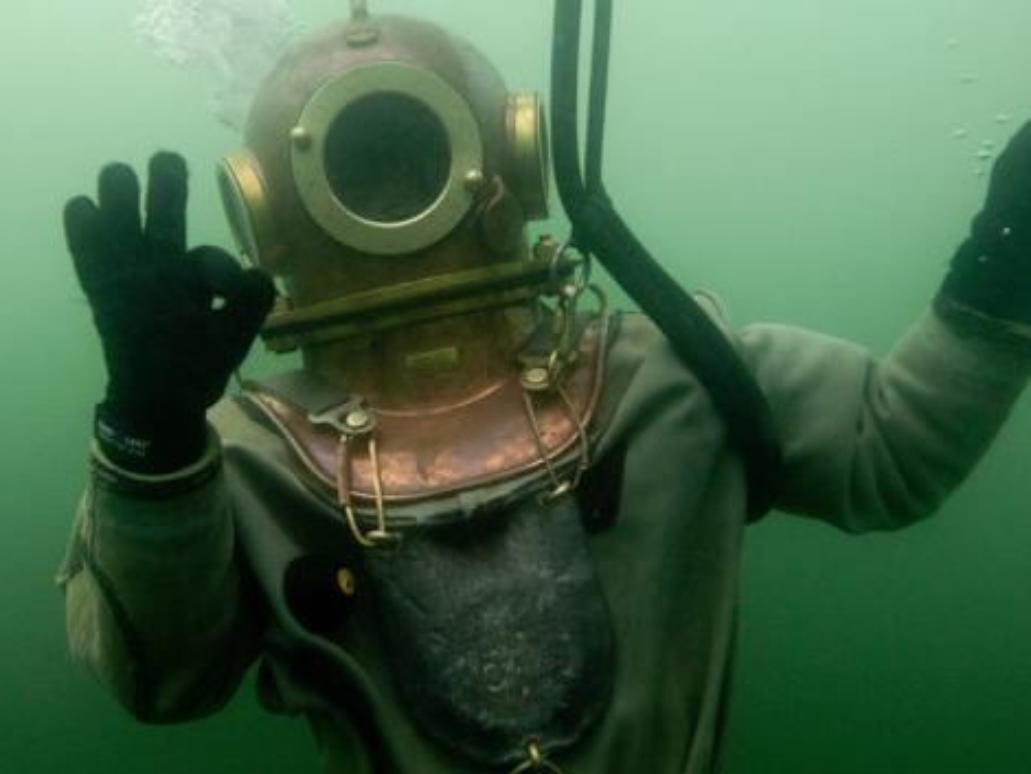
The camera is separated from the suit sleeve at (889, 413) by 1.7 m.
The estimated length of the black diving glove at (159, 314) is 0.3 m.
